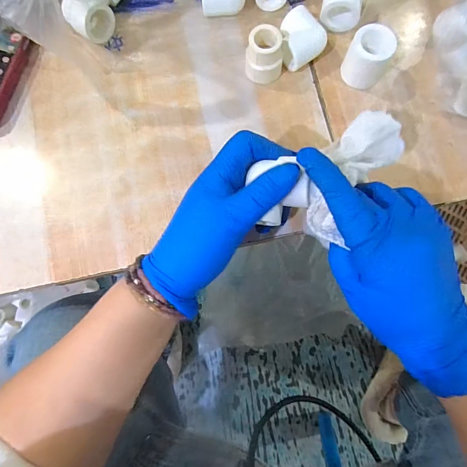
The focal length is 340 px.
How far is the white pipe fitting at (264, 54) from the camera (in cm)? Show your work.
Endpoints: (264, 23), (264, 84)
Actual size ≈ 5.4 cm
Size in pixels = 84 - 23 = 61 px
Depth = focal length * actual size / size in pixels = 340 * 5.4 / 61 = 30.1 cm
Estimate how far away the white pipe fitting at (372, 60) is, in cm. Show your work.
Endpoints: (383, 24), (352, 87)
Actual size ≈ 6.1 cm
Size in pixels = sqrt((383 - 352)^2 + (87 - 24)^2) = 70 px
Depth = focal length * actual size / size in pixels = 340 * 6.1 / 70 = 29.6 cm
